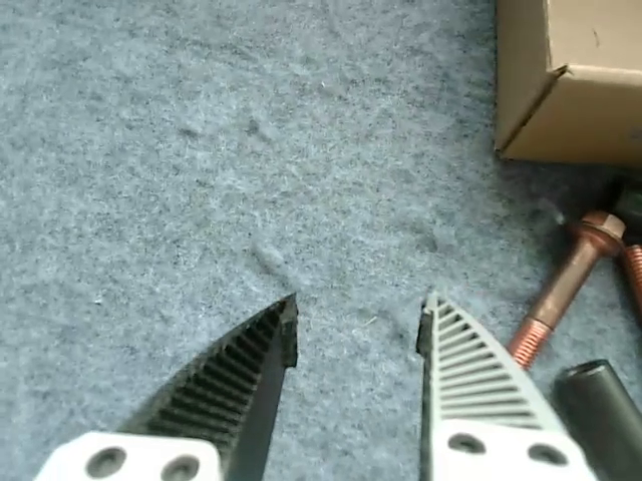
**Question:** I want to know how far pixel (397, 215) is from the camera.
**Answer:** 175 mm.

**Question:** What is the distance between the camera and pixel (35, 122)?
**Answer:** 199 mm.

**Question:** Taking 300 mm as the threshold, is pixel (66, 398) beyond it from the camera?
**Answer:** No.

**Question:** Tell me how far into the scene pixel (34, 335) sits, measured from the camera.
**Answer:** 171 mm.

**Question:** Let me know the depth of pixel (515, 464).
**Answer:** 71 mm.

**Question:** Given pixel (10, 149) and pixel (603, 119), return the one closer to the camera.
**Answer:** Pixel (603, 119).

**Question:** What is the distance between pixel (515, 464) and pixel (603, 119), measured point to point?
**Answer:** 119 mm.

